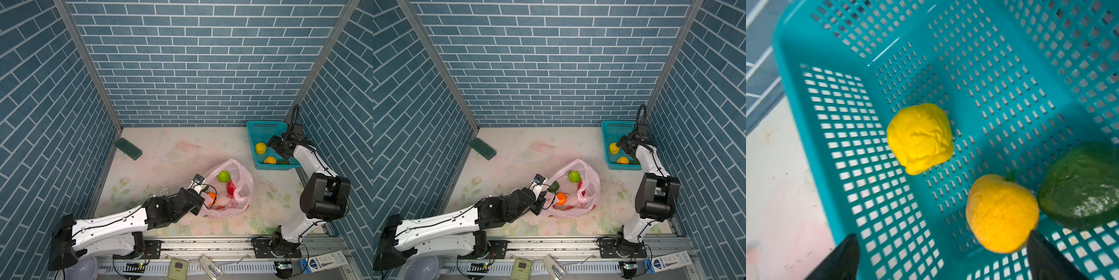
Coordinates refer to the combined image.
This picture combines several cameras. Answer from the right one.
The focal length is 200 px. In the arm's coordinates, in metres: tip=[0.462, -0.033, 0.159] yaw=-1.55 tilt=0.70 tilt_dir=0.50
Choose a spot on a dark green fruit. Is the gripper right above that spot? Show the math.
Dark green fruit: pixel (1090, 186)
Spot straight below the gripper: (969, 208)
Offset right in the picture ≈ 0.086 m
Offset up in the picture ≈ 0.017 m
Picture right, in the arm's axes = (cos(yaw), sin(yaw)) = (cos(-1.55), sin(-1.55)) = (0.021, -1.000)
Picture up, in the arm's axes = (-sin(yaw), cos(yaw)) = (1.000, 0.021)
Move = offset right · picture right + offset up · picture up = 0.086 · (0.021, -1.000) + 0.017 · (1.000, 0.021) = (0.019, -0.086) m
Target = tip + move = (0.462, -0.033) + (0.019, -0.086) = (0.481, -0.119) m
Length of the move = √(0.019² + (-0.086)²) = 0.088 m
Lined up (within 0.02 m)? 0.088 ≥ 0.02, so no
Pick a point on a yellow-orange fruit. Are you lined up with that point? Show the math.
Yellow-orange fruit: pixel (1001, 213)
Spot straight below the gripper: (969, 208)
Offset right in the picture ≈ 0.024 m
Offset up in the picture ≈ 0.000 m
Picture right, in the arm's axes = (cos(yaw), sin(yaw)) = (cos(-1.55), sin(-1.55)) = (0.021, -1.000)
Picture up, in the arm's axes = (-sin(yaw), cos(yaw)) = (1.000, 0.021)
Move = offset right · picture right + offset up · picture up = 0.024 · (0.021, -1.000) + 0.000 · (1.000, 0.021) = (0.001, -0.024) m
Target = tip + move = (0.462, -0.033) + (0.001, -0.024) = (0.463, -0.057) m
Length of the move = √(0.001² + (-0.024)²) = 0.024 m
Lined up (within 0.02 m)? 0.024 ≥ 0.02, so no
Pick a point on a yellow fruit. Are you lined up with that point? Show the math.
Yellow fruit: pixel (920, 138)
Spot straight below the gripper: (969, 208)
Offset right in the picture ≈ -0.048 m
Offset up in the picture ≈ 0.054 m
Picture right, in the arm's axes = (cos(yaw), sin(yaw)) = (cos(-1.55), sin(-1.55)) = (0.021, -1.000)
Picture up, in the arm's axes = (-sin(yaw), cos(yaw)) = (1.000, 0.021)
Move = offset right · picture right + offset up · picture up = -0.048 · (0.021, -1.000) + 0.054 · (1.000, 0.021) = (0.053, 0.049) m
Target = tip + move = (0.462, -0.033) + (0.053, 0.049) = (0.515, 0.016) m
Length of the move = √(0.053² + 0.049²) = 0.072 m
Lined up (within 0.02 m)? 0.072 ≥ 0.02, so no
